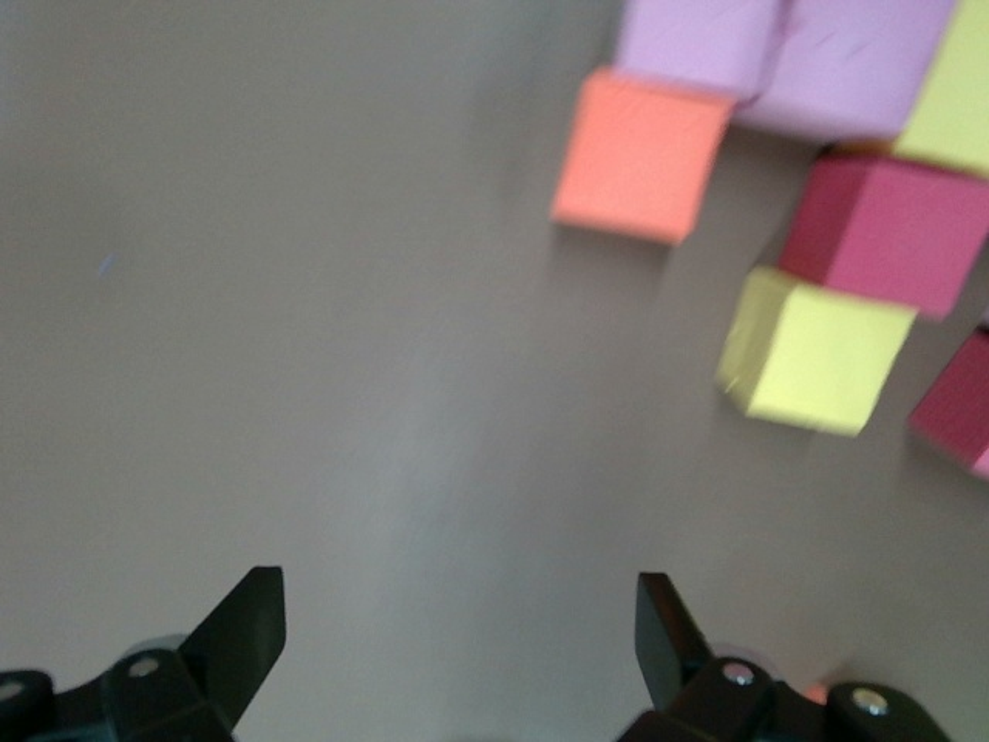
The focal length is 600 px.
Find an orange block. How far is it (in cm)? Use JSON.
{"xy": [643, 138], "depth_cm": 25.4}
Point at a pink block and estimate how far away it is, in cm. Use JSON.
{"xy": [890, 231], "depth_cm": 26.1}
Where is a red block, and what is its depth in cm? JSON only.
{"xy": [949, 416], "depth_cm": 32.2}
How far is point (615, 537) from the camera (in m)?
0.388
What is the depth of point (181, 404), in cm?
37.4
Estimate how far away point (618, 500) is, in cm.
37.9
